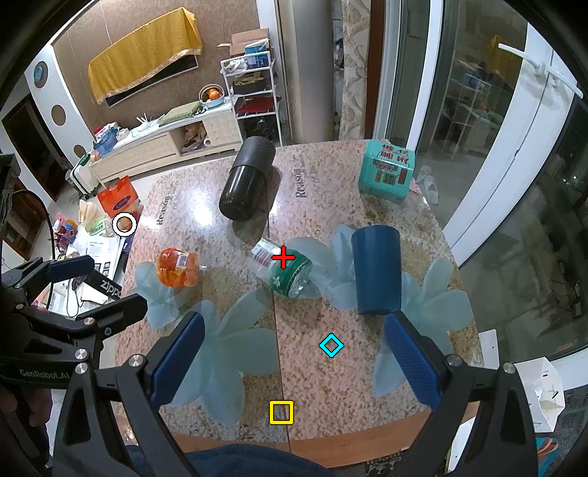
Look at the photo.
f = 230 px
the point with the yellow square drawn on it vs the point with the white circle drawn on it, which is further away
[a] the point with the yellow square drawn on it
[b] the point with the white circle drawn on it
[b] the point with the white circle drawn on it
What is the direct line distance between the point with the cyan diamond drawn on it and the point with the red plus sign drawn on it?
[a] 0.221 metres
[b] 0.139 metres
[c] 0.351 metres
[b] 0.139 metres
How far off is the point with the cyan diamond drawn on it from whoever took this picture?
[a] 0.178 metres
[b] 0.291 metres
[b] 0.291 metres
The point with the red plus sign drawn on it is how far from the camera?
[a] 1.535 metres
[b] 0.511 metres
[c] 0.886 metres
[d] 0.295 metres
[d] 0.295 metres
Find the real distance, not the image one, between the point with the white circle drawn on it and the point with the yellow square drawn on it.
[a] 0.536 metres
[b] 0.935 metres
[b] 0.935 metres
